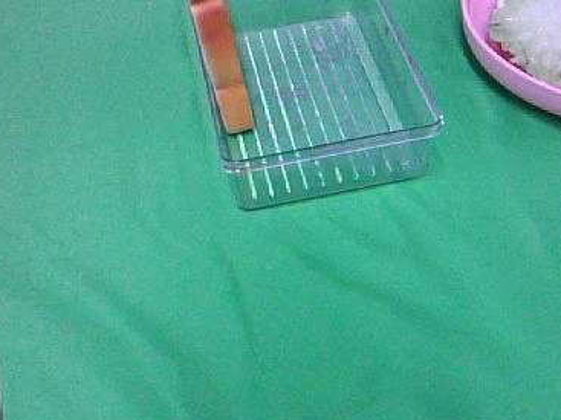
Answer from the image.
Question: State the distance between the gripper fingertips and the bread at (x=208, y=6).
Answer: 13.3 in.

